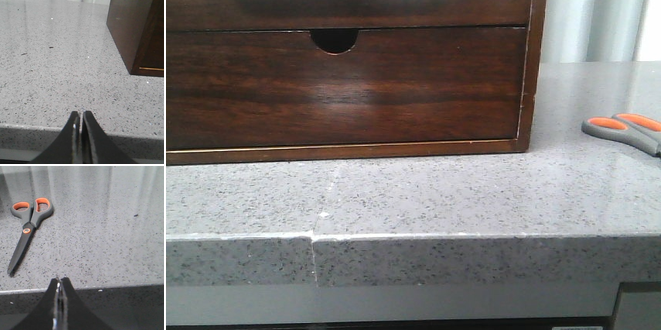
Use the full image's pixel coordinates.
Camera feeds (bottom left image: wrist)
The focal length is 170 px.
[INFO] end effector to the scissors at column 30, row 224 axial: 15.9cm.
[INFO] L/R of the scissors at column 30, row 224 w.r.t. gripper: Left.
